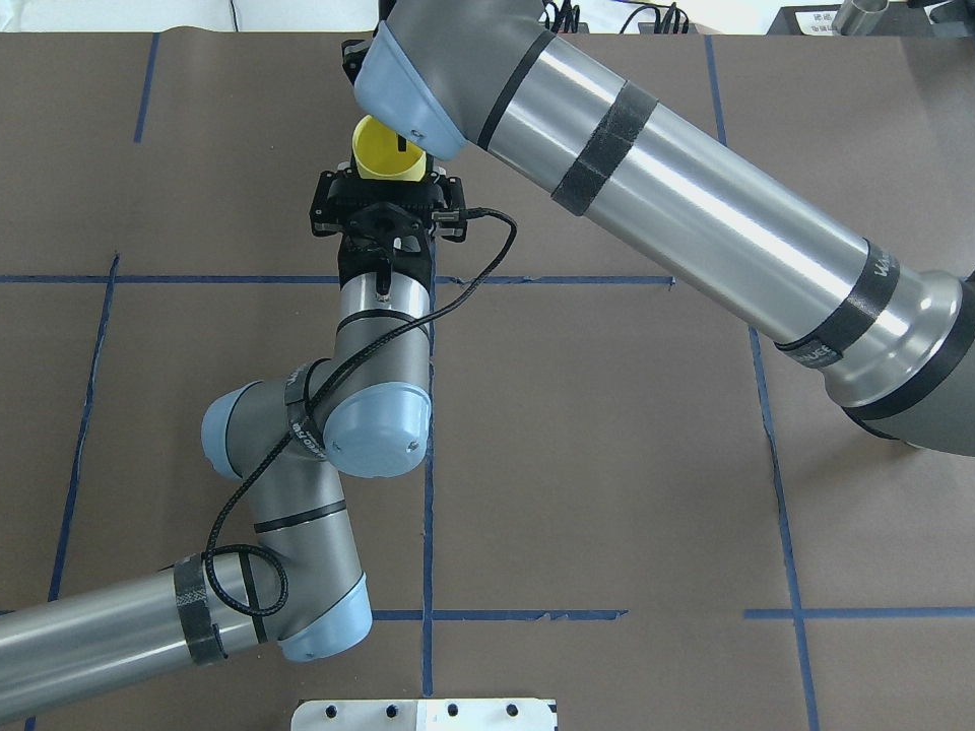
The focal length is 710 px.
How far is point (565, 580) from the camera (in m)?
0.770
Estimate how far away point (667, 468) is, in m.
0.816
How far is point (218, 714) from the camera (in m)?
0.719
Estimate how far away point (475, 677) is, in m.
0.735
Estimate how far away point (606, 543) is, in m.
0.787
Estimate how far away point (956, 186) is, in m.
0.948
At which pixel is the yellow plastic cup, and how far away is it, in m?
(376, 152), 0.636 m
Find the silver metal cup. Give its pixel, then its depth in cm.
(853, 17), 107.6 cm
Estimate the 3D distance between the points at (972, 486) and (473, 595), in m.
0.584
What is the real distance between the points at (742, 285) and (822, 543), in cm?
52.2
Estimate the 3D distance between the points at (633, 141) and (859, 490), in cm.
62.2
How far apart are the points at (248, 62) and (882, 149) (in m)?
0.895
